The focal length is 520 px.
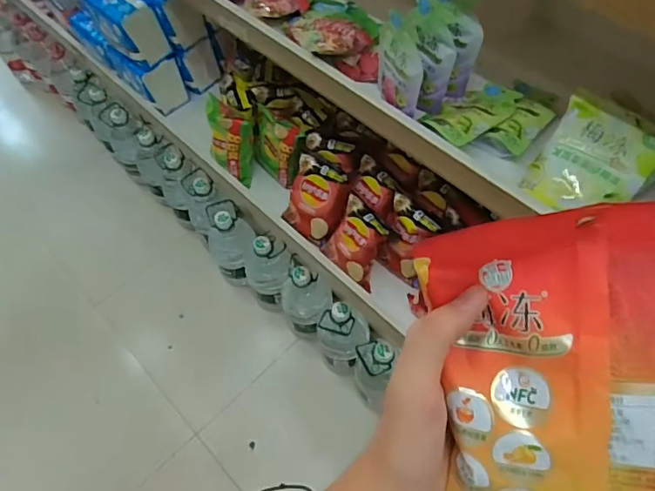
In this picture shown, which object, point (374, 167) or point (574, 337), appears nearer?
point (574, 337)

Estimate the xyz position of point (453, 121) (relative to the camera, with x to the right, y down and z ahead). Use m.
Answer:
(0.216, -0.213, 0.887)

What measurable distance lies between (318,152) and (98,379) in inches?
41.36

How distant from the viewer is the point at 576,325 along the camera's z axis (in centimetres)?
25.0

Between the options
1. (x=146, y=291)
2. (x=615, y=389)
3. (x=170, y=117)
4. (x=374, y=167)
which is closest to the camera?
(x=615, y=389)

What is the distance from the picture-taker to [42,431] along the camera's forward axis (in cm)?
156.5

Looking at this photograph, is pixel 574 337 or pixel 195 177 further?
pixel 195 177

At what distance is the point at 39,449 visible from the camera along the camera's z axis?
1.54 metres

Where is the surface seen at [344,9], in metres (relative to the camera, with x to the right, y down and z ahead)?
(0.036, -0.502, 1.095)

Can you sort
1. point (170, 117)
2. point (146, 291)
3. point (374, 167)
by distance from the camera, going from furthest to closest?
1. point (146, 291)
2. point (170, 117)
3. point (374, 167)

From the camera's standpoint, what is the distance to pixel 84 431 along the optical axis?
1.58 meters

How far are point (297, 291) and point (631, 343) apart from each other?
1.27m

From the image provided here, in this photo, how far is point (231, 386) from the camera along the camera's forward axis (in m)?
1.81

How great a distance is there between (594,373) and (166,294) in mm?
1623

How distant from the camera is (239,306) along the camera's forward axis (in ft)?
6.25

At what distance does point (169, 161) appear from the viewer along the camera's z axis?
1696 mm

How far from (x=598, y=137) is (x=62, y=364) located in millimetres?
1624

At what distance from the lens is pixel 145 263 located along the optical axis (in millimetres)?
1834

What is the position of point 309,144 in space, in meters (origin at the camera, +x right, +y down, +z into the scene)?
(-0.043, -0.240, 1.233)

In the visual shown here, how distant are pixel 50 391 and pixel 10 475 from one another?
0.25m

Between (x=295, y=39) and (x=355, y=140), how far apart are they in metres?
0.28

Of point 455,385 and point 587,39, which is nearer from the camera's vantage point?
point 455,385

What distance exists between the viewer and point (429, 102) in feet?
3.04
